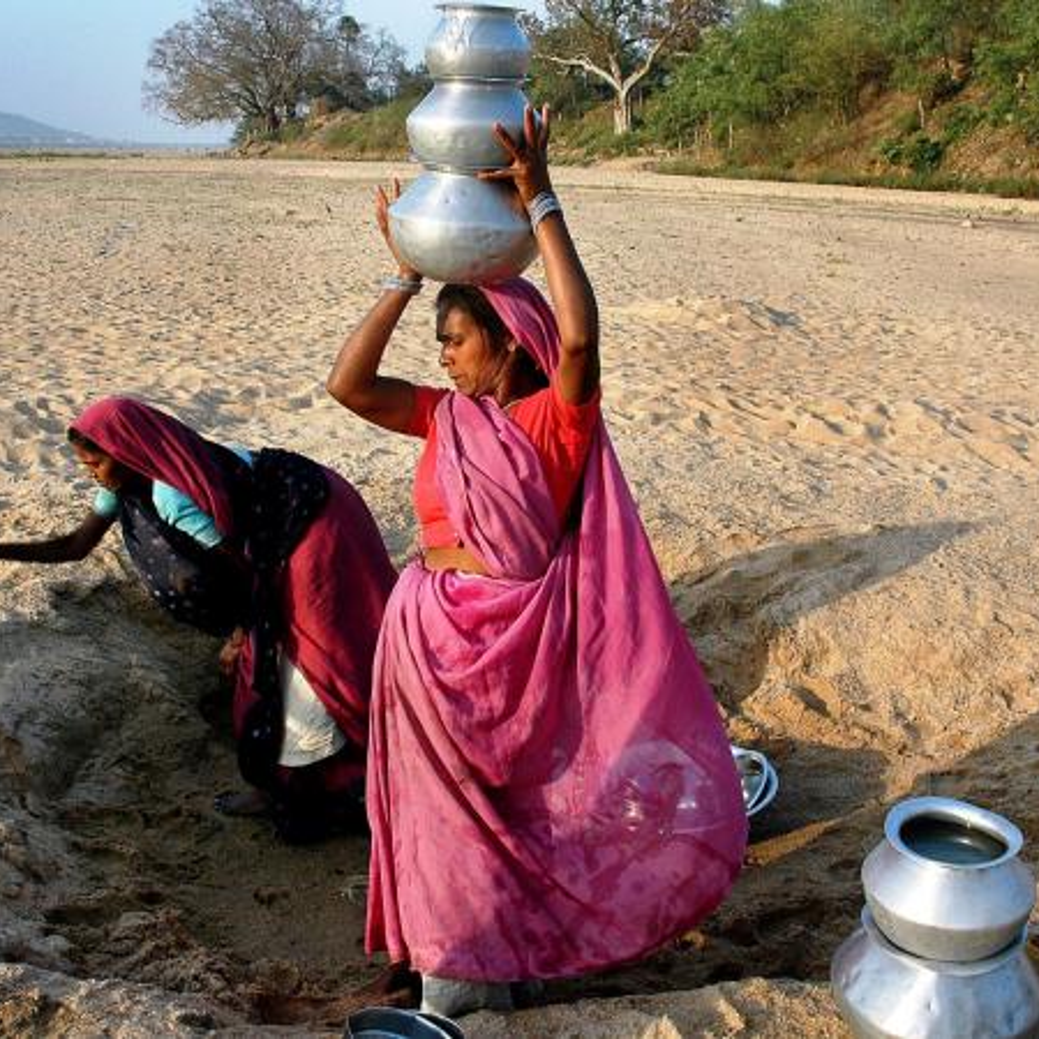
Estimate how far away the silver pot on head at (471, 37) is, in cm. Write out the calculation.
Edge pixels: (425, 46), (529, 46)
True size ~ 19.2 cm
Size in the image = 529 - 425 = 104 px
Focal length ~ 1310 px
Distance = focal length * true size / size in the image = 1310 * 19.2 / 104 = 241.8 cm
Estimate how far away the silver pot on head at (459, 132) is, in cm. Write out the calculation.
Edge pixels: (405, 126), (522, 126)
True size ~ 21.4 cm
Size in the image = 522 - 405 = 117 px
Distance = focal length * true size / size in the image = 1310 * 21.4 / 117 = 239.6 cm
